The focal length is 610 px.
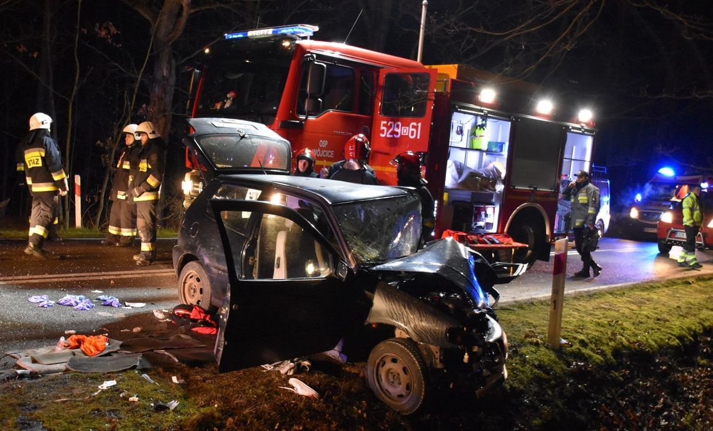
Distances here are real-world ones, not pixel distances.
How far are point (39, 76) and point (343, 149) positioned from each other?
9.01 m

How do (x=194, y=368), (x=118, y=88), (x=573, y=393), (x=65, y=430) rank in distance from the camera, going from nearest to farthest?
(x=65, y=430) < (x=194, y=368) < (x=573, y=393) < (x=118, y=88)

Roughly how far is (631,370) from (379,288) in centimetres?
362

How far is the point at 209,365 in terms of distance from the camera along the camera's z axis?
4.73 m

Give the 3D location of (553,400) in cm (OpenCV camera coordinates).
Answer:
(171, 160, 527)

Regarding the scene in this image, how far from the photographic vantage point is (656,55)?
25.0 m

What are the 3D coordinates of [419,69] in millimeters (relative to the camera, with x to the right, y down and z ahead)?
(1006, -2342, 9719)

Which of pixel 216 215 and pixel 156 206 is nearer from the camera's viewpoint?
pixel 216 215

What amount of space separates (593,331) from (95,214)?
14.6m

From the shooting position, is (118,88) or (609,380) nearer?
(609,380)

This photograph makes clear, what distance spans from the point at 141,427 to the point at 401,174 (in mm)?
4359

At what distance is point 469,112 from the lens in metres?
9.53

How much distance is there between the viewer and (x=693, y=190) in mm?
12461

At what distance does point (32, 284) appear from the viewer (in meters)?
6.96

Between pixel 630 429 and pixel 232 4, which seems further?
pixel 232 4

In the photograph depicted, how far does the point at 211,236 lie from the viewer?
573 centimetres

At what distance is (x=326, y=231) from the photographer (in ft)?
15.3

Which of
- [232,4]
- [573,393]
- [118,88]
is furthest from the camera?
[118,88]

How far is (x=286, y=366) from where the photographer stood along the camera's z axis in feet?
15.4

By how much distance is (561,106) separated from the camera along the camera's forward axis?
1135 centimetres

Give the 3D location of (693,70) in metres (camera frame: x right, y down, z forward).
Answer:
(13.21, -5.67, 23.81)

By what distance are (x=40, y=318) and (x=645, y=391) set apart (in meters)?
6.00

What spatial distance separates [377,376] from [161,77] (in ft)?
36.8
